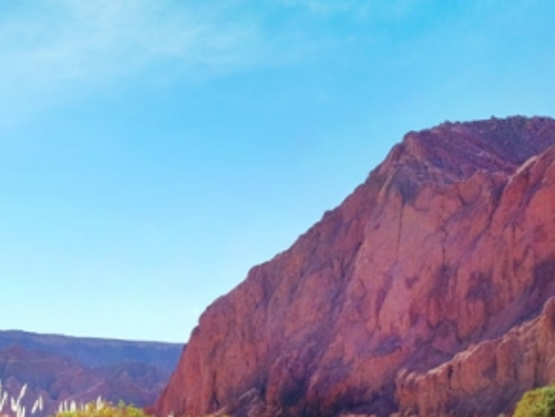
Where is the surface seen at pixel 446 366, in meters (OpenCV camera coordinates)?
(10.39, 10.05, 56.51)

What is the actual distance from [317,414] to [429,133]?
94.4 ft

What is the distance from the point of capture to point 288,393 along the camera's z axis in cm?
7134

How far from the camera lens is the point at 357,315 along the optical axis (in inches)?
2791

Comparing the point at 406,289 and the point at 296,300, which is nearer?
the point at 406,289

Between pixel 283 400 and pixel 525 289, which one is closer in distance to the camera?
pixel 525 289

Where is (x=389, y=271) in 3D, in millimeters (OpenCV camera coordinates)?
(8547, 5045, 69742)

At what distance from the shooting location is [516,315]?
5769cm

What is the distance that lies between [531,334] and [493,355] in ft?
9.84

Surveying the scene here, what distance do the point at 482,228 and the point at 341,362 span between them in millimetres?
15260

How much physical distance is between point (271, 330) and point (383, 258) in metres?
14.6

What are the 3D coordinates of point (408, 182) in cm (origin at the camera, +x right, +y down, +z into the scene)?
(1036, -208, 7237)

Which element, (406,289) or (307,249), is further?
(307,249)

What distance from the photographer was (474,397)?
176 feet

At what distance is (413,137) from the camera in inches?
3102

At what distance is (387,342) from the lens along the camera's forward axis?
66.7 metres

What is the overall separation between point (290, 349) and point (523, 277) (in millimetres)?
23599

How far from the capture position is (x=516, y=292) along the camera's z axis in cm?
5903

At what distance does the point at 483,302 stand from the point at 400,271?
28.1ft

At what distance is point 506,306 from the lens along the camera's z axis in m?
59.2

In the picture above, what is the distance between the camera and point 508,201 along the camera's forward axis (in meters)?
61.9
